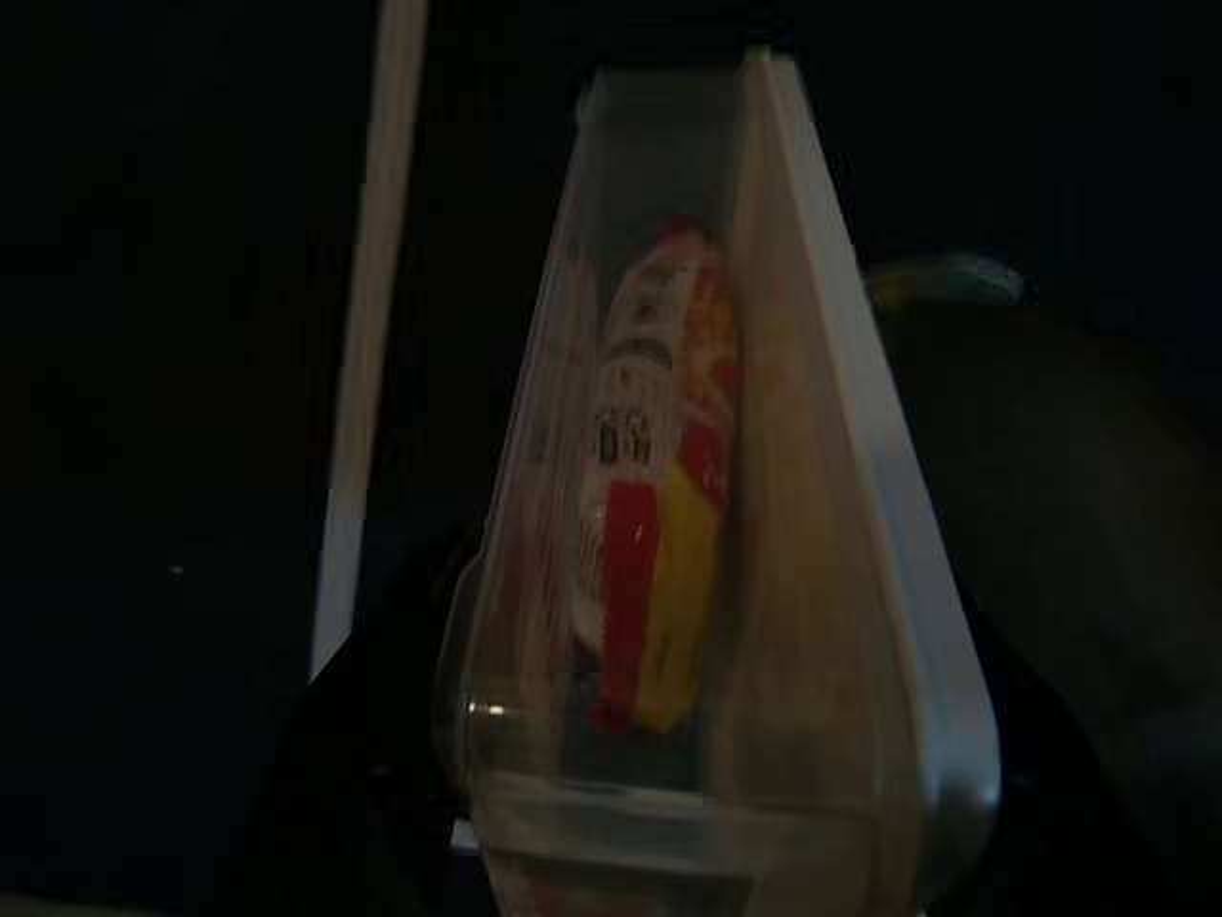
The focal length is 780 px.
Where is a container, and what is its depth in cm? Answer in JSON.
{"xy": [833, 820], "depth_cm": 7.1}
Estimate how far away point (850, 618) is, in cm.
7.9
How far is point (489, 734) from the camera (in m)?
0.074
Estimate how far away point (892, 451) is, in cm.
9.2
